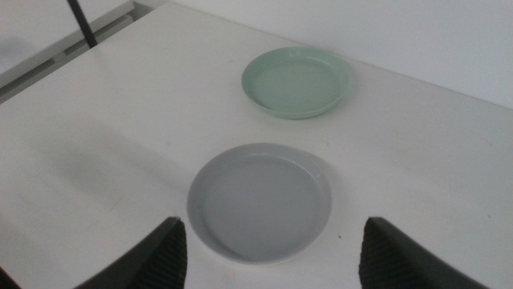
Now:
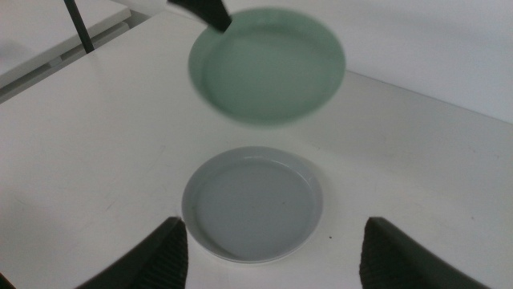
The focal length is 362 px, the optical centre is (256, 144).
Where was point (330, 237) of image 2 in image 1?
[339, 236]
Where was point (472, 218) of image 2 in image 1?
[488, 216]
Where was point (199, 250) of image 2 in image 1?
[205, 250]
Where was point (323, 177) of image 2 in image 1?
[332, 173]
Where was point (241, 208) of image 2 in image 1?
[248, 206]
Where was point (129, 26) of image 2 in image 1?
[133, 18]
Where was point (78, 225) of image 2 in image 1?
[83, 225]
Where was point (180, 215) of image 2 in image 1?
[183, 215]
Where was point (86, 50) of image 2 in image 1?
[90, 45]
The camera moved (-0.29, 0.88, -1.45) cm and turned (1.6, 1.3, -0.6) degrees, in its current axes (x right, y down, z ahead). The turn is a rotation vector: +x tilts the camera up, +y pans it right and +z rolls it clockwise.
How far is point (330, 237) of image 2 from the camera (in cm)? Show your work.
In image 1: (339, 236)
Lens distortion: small
Without the rotation = (339, 236) rotated by (-1.6, -1.3, 0.6) degrees = (330, 247)
Shift in y = 247 - 237 = 10 px
Pixels from centre = 247 - 144 = 103 px
Depth = (focal length · move down - pixels from centre · move ahead) / shift = (362 · 0.88 - 103 · (-1.45)) / 10 = (318.56 - (-149.35)) / 10 = 467.91 / 10 = 46.8 cm
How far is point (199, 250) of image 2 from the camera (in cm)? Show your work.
In image 1: (205, 250)
Lens distortion: small
Without the rotation = (205, 250) rotated by (-1.6, -1.3, 0.6) degrees = (195, 261)
Shift in y = 261 - 250 = 11 px
Pixels from centre = 261 - 144 = 117 px
Depth = (focal length · move down - pixels from centre · move ahead) / shift = (362 · 0.88 - 117 · (-1.45)) / 11 = (318.56 - (-169.65)) / 11 = 488.21 / 11 = 44.4 cm
